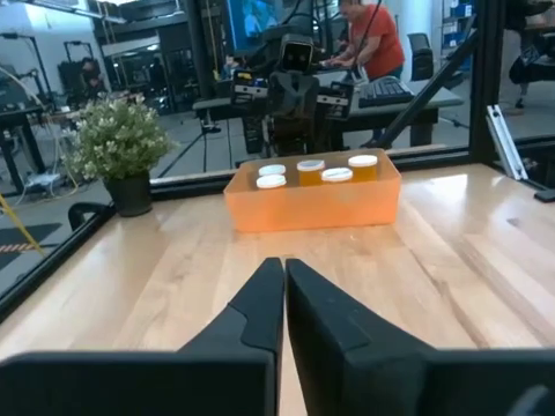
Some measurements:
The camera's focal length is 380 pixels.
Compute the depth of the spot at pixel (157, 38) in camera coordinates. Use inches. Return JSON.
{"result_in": 163.4}

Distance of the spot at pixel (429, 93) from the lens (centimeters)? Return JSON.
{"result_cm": 69.4}

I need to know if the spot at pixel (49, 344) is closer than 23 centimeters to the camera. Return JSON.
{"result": false}

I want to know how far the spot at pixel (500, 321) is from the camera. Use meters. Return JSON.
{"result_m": 0.335}

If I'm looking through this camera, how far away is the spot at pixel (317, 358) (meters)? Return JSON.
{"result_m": 0.074}

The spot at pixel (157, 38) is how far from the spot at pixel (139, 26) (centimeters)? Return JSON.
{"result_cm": 23.9}

